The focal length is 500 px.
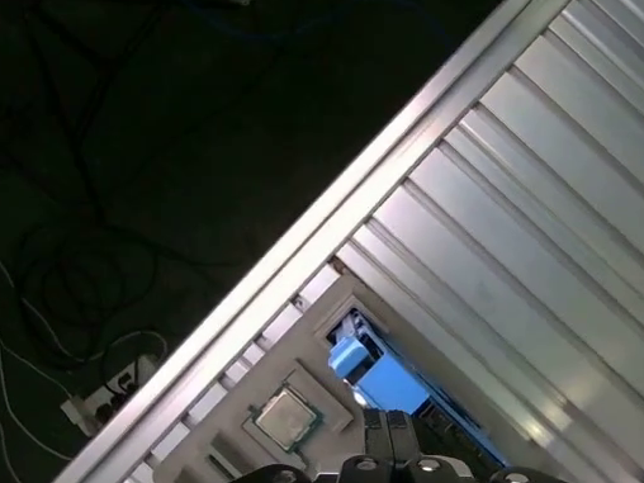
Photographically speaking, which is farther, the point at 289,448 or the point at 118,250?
the point at 118,250

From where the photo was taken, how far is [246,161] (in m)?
1.213

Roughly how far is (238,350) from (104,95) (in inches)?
41.74

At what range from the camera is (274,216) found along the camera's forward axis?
3.950 feet

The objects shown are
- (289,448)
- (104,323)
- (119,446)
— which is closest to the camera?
(289,448)

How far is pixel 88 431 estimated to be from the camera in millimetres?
1157

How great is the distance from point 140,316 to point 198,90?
0.558 m

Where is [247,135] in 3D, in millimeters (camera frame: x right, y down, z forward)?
(-178, -256, 1216)

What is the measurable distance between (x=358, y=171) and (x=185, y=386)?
203mm

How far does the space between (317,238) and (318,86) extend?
0.924 metres

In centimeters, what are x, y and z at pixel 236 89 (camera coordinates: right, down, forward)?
(-20.6, -36.8, 122.1)

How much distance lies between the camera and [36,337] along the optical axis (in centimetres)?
121.6

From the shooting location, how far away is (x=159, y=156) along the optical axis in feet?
3.994

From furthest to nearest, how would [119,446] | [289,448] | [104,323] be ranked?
[104,323] > [119,446] > [289,448]

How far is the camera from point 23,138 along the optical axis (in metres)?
1.228

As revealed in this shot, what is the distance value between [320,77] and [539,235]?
0.952 m

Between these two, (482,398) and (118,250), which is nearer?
(482,398)

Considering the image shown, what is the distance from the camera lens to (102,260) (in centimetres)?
121.4

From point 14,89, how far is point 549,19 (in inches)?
49.93

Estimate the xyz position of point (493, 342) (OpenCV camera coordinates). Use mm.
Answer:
(128, 76, 368)

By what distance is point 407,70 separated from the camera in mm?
1220

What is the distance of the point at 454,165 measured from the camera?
374mm

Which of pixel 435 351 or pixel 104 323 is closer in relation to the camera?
pixel 435 351
